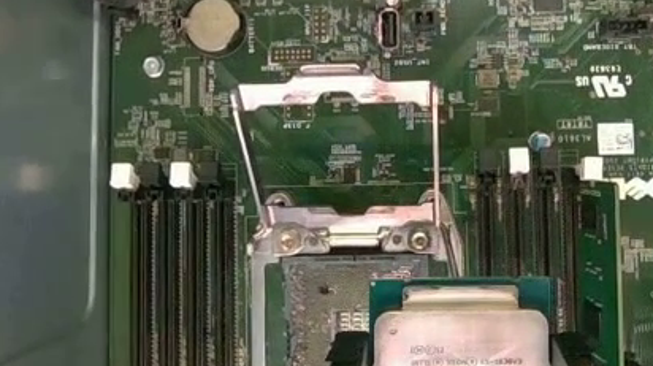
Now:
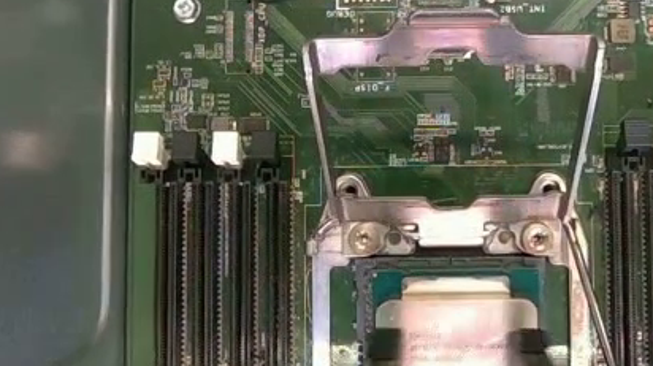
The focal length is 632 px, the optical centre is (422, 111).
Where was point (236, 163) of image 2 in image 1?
[189, 186]
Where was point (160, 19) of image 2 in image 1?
[134, 74]
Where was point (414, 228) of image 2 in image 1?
[327, 233]
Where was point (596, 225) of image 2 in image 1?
[470, 229]
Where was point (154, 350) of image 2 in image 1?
[130, 330]
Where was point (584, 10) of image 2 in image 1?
[459, 62]
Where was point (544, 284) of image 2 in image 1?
[426, 275]
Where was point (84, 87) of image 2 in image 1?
[74, 130]
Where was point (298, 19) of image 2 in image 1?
[239, 73]
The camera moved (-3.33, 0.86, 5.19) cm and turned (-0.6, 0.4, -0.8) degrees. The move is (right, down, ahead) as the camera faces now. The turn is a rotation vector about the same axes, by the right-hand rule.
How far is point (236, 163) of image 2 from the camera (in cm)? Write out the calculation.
Same point in image 1: (189, 186)
Lens distortion: small
Corrected for the turn = (189, 186) rotated by (0.6, -0.4, 0.8) degrees = (183, 176)
Parallax in x = 183 - 236 = -53 px
Pixels from centre = 183 - 422 = -239 px
Depth = (focal length * move right - pixels from centre * move ahead) / parallax = (632 * (-3.33) - (-239) * 5.19) / (-53) = (-2104.56 - (-1240.41)) / (-53) = -864.15 / (-53) = 16.3 cm
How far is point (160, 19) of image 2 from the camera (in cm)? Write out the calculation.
Same point in image 1: (134, 74)
Lens distortion: small
Corrected for the turn = (134, 74) rotated by (0.6, -0.4, 0.8) degrees = (129, 63)
Parallax in y = 63 - 19 = 44 px
Pixels from centre = 63 - 111 = -48 px
Depth = (focal length * move down - pixels from centre * move ahead) / parallax = (632 * 0.86 - (-48) * 5.19) / 44 = (543.52 - (-249.12)) / 44 = 792.64 / 44 = 18.0 cm
